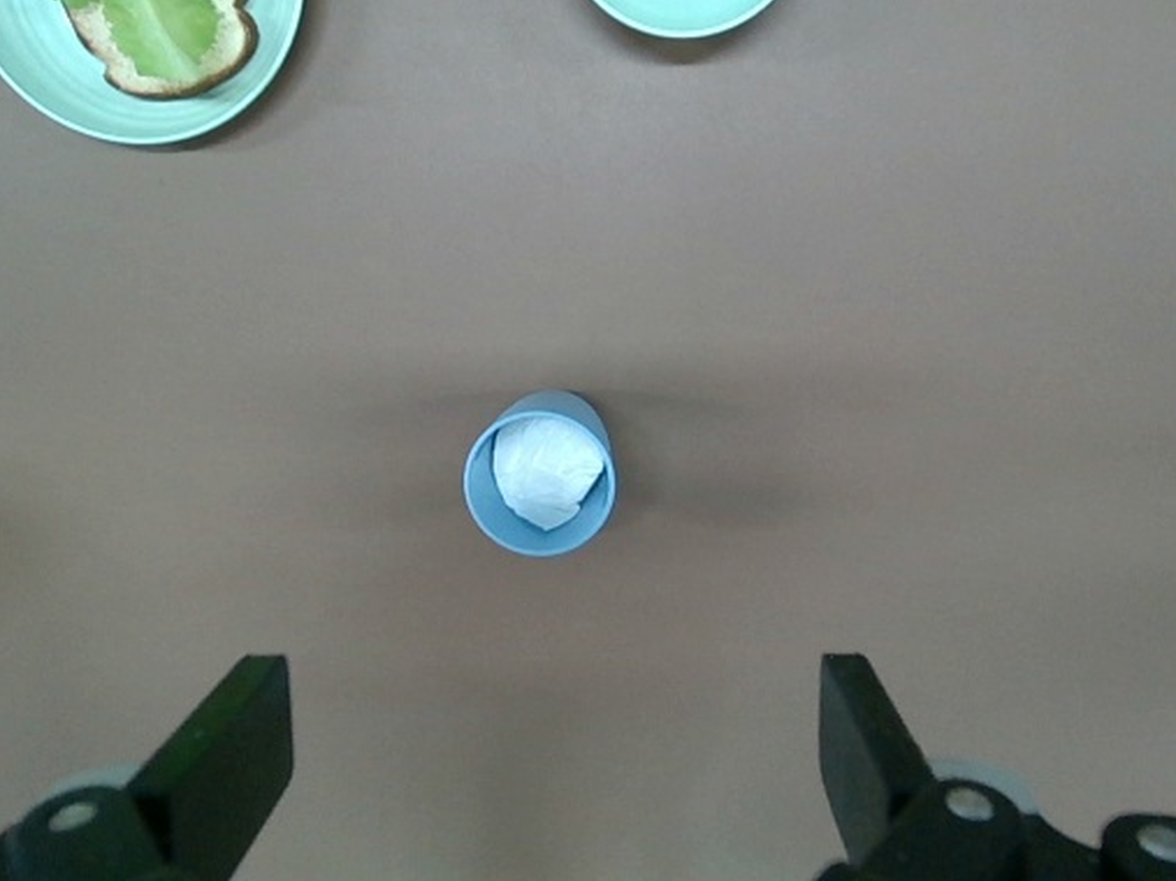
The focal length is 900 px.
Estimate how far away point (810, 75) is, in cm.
52.9
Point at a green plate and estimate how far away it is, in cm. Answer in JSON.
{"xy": [22, 28], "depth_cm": 51.8}
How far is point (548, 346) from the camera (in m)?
0.560
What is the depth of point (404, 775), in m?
0.614
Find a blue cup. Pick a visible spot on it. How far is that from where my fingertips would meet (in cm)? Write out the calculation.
Where the fingertips would meet: at (558, 674), depth ≈ 16.4 cm
Blue cup: at (492, 511), depth ≈ 51.2 cm
Ahead = object depth − fingertip depth = 51.2 − 16.4 = 34.8 cm
Right of the fingertips ≈ -5.9 cm
Down from the fingertips ≈ 3.8 cm
Straight-line distance = √(ahead² + right² + down²) = √(34.8² + (-5.9)² + 3.8²) = 35.5 cm
